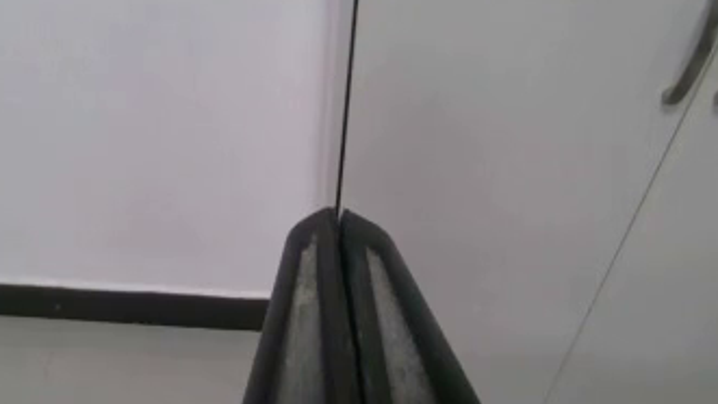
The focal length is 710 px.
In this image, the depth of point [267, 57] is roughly 727 millimeters.
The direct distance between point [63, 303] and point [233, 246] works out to 264 millimeters.
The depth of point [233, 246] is 896 millimeters.
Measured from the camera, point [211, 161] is 808 millimeters away.
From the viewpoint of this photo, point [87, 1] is 678 millimeters away.
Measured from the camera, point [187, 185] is 827 millimeters away.
